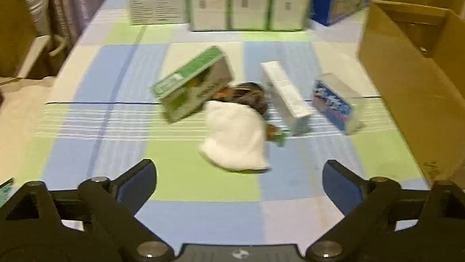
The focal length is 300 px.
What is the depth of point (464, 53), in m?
0.48
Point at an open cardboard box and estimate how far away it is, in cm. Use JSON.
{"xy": [427, 94], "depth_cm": 34.7}
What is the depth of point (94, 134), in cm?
40.0
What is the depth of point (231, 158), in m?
0.36
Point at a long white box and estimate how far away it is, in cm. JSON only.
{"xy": [284, 98], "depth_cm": 42.2}
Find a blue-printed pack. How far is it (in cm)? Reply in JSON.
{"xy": [335, 103], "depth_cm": 41.8}
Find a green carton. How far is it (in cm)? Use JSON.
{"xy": [191, 88], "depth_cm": 41.9}
